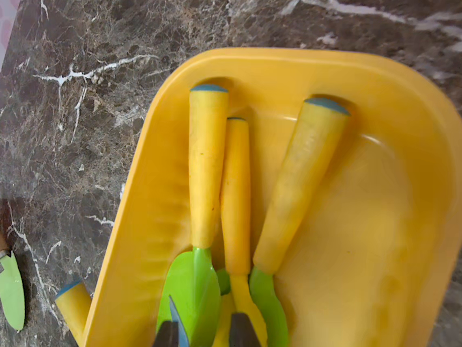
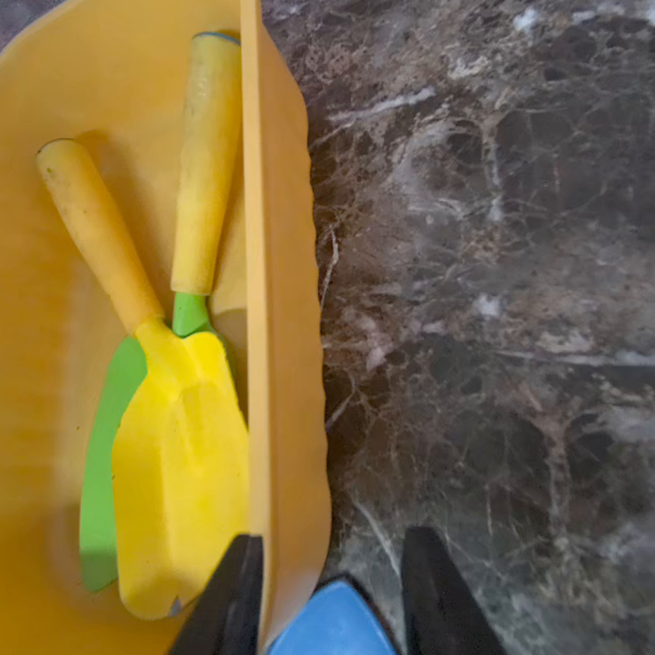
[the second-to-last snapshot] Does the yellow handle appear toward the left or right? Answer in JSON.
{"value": "right"}
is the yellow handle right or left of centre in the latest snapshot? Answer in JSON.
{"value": "left"}
